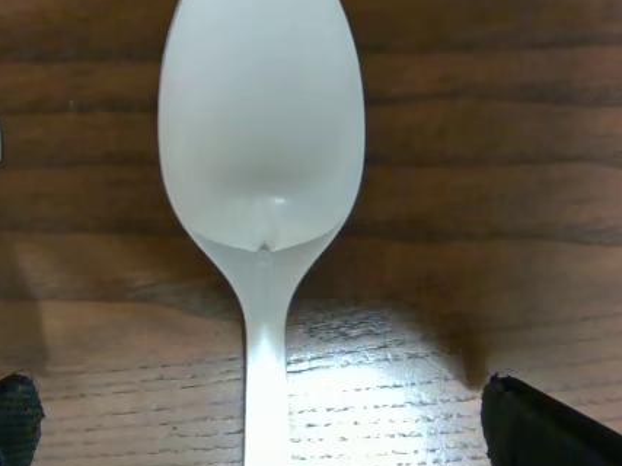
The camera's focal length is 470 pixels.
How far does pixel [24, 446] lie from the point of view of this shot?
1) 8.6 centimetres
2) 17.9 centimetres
1
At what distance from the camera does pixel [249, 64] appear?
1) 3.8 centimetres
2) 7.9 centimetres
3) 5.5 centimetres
2
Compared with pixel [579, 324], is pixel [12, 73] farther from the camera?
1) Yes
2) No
2
